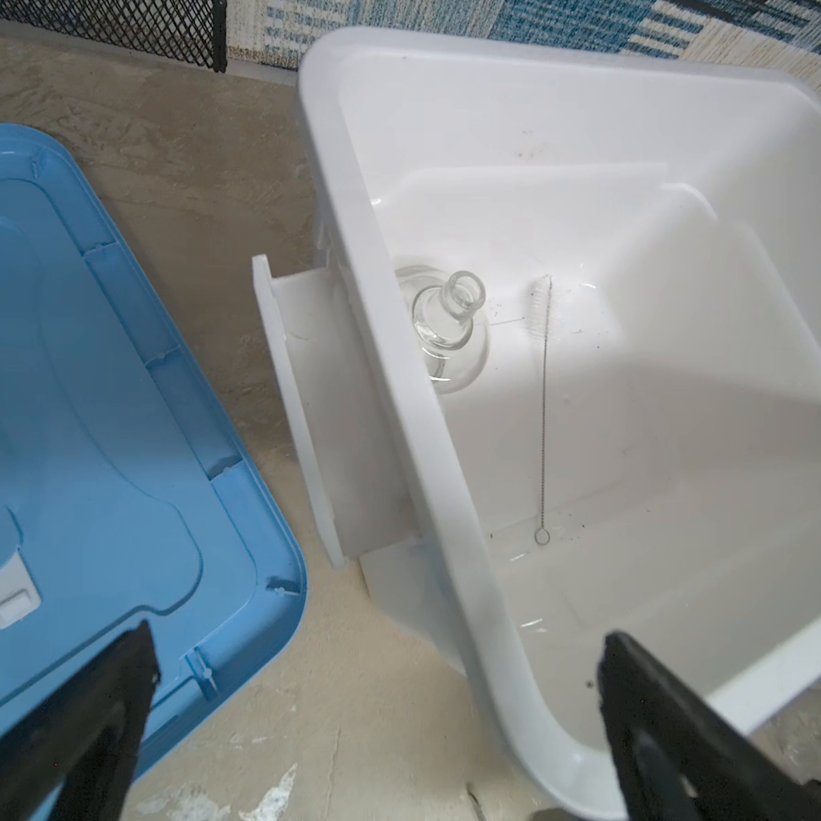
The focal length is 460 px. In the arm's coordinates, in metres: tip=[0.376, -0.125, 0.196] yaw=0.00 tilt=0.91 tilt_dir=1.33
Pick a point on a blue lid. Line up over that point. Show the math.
Blue lid: at (7, 491)
Going straight down, the gripper lands at: (276, 631)
Error right in the image ≈ -0.137 m
Error up in the image ≈ 0.061 m
Image right, in the arm's axes = (cos(yaw), sin(yaw)) = (cos(0.00), sin(0.00)) = (1.000, 0.000)
Image up, in the arm's axes = (-sin(yaw), cos(yaw)) = (0.000, 1.000)
Move = error right × image right + error up × image up = -0.137 × (1.000, 0.000) + 0.061 × (0.000, 1.000) = (-0.137, 0.061) m
Target = tip + move = (0.376, -0.125) + (-0.137, 0.061) = (0.239, -0.064) m
Length of the move = √((-0.137)² + 0.061²) = 0.150 m
Already lined up (within 0.02 m)? 0.150 ≥ 0.02, so no
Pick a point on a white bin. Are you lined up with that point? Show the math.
White bin: at (792, 434)
Going straight down, the gripper lands at: (276, 631)
Error right in the image ≈ 0.314 m
Error up in the image ≈ 0.106 m
Image right, in the arm's axes = (cos(yaw), sin(yaw)) = (cos(0.00), sin(0.00)) = (1.000, 0.000)
Image up, in the arm's axes = (-sin(yaw), cos(yaw)) = (0.000, 1.000)
Move = error right × image right + error up × image up = 0.314 × (1.000, 0.000) + 0.106 × (0.000, 1.000) = (0.314, 0.106) m
Target = tip + move = (0.376, -0.125) + (0.314, 0.106) = (0.690, -0.019) m
Length of the move = √(0.314² + 0.106²) = 0.331 m
Lined up (within 0.02 m)? 0.331 ≥ 0.02, so no
